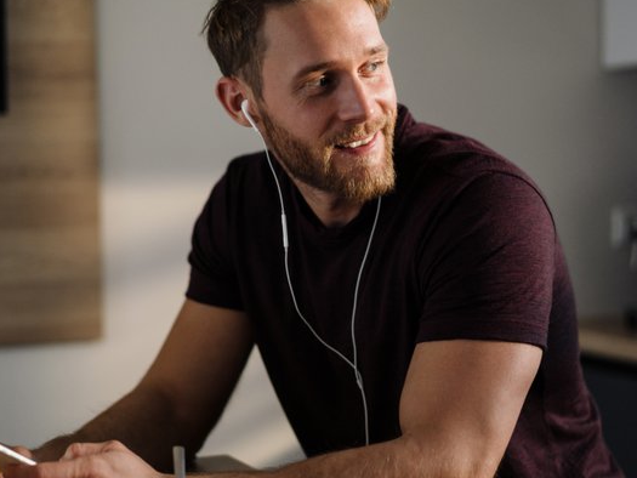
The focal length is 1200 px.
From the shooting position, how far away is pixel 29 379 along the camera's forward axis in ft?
9.60

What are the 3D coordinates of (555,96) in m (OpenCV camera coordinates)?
(0.68, -0.41, 3.47)

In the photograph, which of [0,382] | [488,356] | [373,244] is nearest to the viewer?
[488,356]

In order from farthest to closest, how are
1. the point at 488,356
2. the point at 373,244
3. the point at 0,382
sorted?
1. the point at 0,382
2. the point at 373,244
3. the point at 488,356

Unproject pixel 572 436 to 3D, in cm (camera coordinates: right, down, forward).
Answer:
(35, 27, 165)

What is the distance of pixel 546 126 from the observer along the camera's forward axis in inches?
136

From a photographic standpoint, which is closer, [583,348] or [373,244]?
[373,244]

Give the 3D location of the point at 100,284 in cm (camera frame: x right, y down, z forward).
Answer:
(-54, 11, 298)

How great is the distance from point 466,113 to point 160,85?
0.87 metres

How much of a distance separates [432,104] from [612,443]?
102 centimetres

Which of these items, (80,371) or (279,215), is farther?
(80,371)

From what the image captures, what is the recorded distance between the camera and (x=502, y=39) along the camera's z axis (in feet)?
11.1

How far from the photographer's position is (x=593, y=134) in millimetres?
3525

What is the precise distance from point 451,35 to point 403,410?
6.81ft

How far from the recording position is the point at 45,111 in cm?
290

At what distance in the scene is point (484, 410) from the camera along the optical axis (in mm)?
1354

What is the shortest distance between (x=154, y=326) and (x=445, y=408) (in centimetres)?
177

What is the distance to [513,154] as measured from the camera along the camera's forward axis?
3.41 metres

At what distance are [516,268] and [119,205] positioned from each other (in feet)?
5.55

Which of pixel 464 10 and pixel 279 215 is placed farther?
pixel 464 10

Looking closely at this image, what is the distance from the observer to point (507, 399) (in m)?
1.38

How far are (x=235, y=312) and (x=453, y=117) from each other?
1.57 m

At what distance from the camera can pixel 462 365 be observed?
4.58 ft
